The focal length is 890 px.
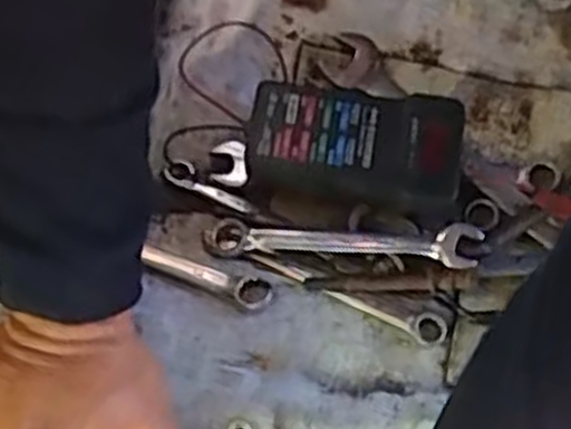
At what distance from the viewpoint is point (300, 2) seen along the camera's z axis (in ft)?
1.853

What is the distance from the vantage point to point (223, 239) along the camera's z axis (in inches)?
20.06

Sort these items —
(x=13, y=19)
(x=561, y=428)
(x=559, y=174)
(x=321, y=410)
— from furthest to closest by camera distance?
(x=559, y=174) → (x=321, y=410) → (x=13, y=19) → (x=561, y=428)

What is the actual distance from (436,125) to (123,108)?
0.196 meters

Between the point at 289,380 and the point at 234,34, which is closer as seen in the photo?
the point at 289,380

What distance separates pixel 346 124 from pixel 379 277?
3.51 inches

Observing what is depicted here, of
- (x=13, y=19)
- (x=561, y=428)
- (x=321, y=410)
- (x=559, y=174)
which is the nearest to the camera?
(x=561, y=428)

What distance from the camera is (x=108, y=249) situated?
1.351 feet

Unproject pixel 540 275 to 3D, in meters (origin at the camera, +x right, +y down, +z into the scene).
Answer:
(0.071, 0.017, 0.241)

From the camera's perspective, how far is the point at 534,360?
23.5 cm

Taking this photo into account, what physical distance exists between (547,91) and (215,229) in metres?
0.220

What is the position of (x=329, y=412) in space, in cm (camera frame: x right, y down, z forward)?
(2.3, 10.3, 45.5)

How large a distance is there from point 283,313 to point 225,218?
0.206ft

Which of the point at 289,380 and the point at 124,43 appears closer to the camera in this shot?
the point at 124,43

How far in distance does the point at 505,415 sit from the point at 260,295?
25.1cm

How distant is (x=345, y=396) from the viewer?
46.4 cm

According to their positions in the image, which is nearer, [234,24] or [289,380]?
[289,380]

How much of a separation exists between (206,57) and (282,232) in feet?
0.389

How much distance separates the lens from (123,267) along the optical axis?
1.398ft

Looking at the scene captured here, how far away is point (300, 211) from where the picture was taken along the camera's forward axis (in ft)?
1.719

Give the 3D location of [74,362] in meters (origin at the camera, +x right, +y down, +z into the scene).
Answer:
(-0.096, 0.068, 0.413)

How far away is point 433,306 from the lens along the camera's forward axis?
1.588 ft

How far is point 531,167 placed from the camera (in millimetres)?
521
